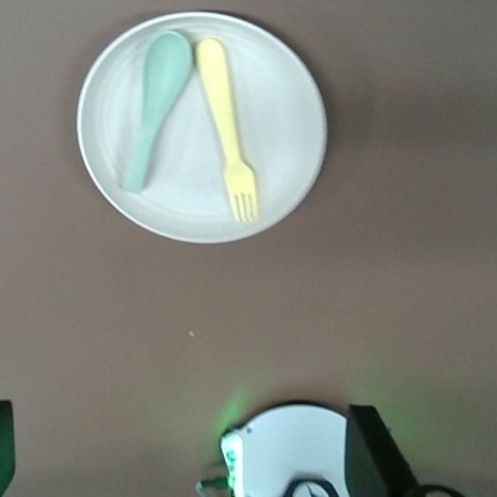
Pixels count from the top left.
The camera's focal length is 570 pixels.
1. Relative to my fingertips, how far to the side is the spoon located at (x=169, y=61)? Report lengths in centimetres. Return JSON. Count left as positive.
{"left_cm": 2.6}
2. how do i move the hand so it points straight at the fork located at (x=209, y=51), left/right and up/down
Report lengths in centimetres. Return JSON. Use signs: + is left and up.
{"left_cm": -0.5, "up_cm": 17.0}
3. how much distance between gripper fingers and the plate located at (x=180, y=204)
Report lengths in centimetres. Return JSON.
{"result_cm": 35.8}
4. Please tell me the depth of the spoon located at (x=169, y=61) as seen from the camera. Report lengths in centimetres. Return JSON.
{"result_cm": 42.8}
